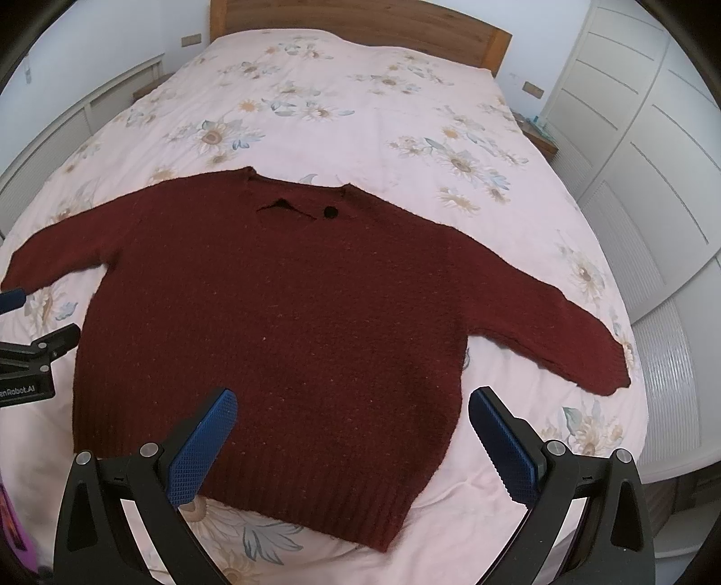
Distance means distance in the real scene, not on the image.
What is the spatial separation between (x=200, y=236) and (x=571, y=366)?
0.59m

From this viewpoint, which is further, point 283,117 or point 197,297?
point 283,117

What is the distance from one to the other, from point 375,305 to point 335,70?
1064 millimetres

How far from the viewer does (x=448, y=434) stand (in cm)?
25.8

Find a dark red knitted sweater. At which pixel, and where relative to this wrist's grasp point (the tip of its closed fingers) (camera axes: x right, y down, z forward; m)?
(288, 324), offset (-0.075, -0.017, 0.170)

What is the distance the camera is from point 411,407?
275 mm

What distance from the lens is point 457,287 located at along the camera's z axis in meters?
0.35

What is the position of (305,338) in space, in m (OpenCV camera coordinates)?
(-0.054, 0.033, 0.295)

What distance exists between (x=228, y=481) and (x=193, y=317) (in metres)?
0.18

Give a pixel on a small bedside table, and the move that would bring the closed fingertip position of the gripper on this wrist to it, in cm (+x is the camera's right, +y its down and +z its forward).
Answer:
[538,138], offset (115.0, -110.3, 109.4)

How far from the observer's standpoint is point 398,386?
0.932 ft

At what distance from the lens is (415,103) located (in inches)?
29.03

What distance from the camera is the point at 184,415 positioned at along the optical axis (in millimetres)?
231

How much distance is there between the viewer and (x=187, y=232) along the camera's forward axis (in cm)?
33.5

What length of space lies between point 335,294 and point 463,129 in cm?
74.4

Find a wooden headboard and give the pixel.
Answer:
[360, 22]

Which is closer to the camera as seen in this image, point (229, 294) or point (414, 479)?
point (414, 479)

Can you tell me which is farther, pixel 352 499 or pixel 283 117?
pixel 283 117

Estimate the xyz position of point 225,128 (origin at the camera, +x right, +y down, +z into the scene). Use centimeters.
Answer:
(-30.4, -42.1, 49.9)

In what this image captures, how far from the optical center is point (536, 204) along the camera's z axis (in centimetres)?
53.9
